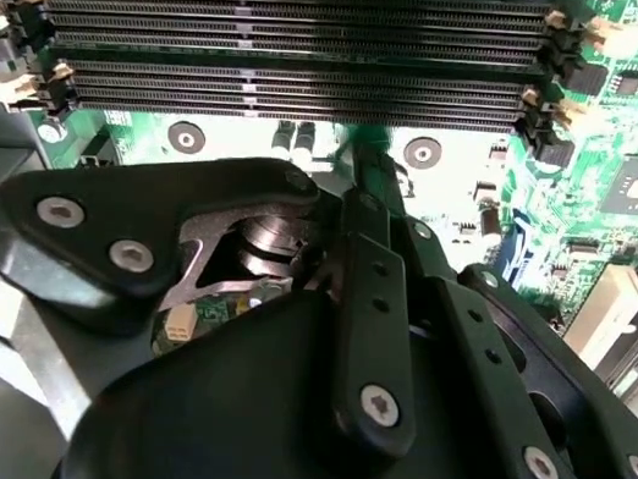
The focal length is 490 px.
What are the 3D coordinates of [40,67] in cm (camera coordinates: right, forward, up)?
(-7.4, 12.8, 4.6)

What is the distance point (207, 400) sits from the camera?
0.209 ft

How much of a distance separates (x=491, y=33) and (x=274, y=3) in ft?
0.181

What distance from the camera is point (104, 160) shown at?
0.153 meters

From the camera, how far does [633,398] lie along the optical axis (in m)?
0.228

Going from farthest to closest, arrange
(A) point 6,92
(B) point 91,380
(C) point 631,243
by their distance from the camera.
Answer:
(C) point 631,243 → (A) point 6,92 → (B) point 91,380

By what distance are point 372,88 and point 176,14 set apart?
54 mm

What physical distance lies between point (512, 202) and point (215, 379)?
12.6cm

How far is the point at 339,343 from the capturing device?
74mm

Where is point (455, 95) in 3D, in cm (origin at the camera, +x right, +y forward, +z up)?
(3.7, 12.9, 3.9)

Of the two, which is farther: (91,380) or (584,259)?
(584,259)

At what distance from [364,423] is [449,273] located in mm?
65

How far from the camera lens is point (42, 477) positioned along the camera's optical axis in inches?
7.54

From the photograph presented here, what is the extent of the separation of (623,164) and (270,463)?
14.1cm

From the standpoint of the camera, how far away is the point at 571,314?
19.7 centimetres

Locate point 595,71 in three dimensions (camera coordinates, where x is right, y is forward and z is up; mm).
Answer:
(63, 107, 38)

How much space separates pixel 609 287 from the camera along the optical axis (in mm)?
174

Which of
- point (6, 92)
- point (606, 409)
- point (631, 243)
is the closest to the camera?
point (606, 409)

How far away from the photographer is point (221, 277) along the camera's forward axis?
10.9 cm

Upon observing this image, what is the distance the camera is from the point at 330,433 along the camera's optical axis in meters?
0.062

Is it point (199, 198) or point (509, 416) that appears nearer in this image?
point (509, 416)

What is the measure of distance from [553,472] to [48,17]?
14.7 centimetres
